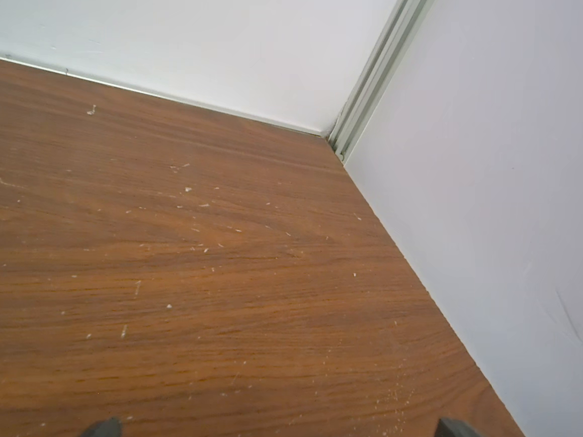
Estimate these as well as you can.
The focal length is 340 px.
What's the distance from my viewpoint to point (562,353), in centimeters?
approx. 29.0 cm
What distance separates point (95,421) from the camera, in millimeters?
approx. 150 mm
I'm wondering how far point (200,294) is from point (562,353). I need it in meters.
approx. 0.295 m
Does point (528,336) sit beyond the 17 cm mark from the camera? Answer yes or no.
yes
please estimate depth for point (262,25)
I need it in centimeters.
approx. 42.9 cm
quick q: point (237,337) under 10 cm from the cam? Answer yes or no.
no
